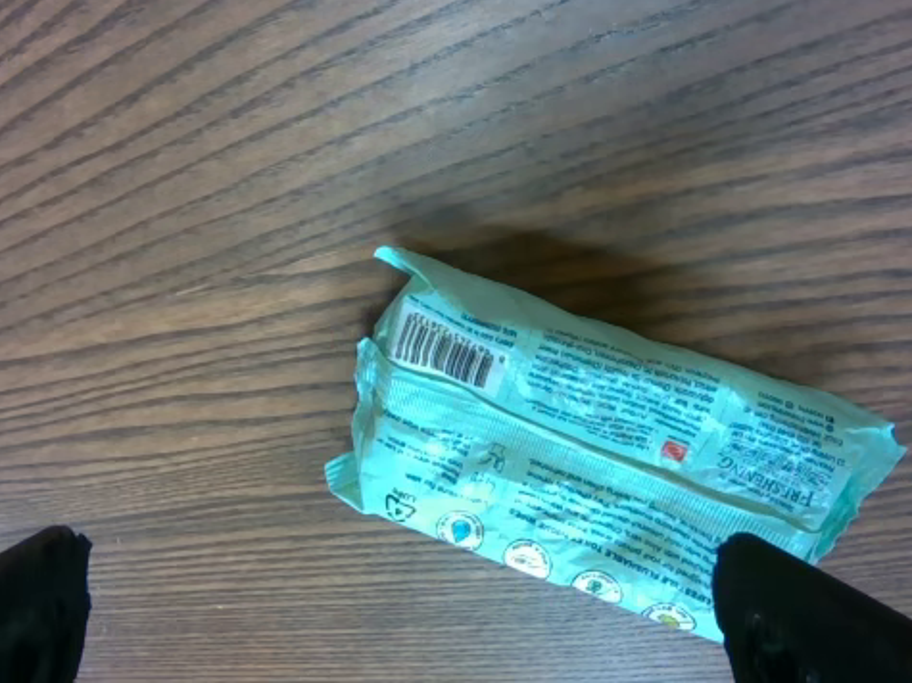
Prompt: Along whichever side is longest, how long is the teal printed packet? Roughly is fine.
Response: close to 0.12 metres

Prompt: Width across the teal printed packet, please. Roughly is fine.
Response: Around 0.06 metres, I'd say.

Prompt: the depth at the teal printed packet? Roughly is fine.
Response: It's about 0.14 metres away.

